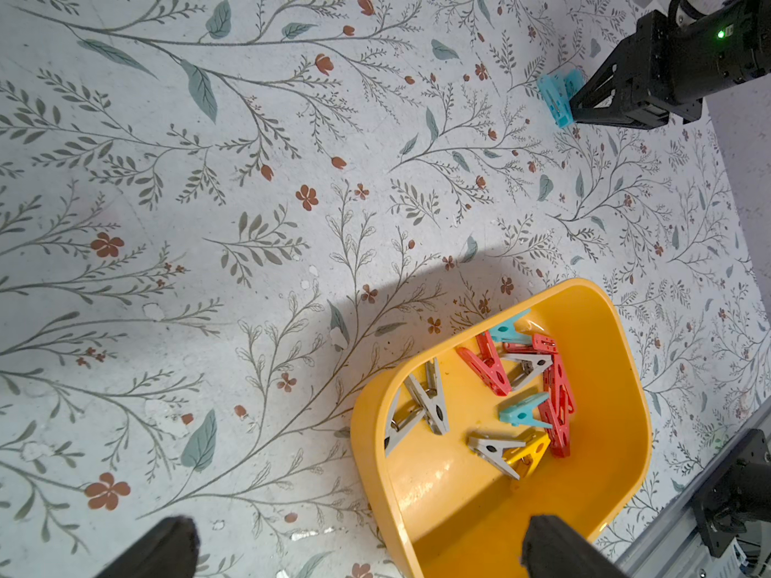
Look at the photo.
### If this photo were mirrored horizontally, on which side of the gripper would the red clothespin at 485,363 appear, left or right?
Left.

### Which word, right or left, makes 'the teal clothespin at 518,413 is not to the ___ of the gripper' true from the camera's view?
Left.

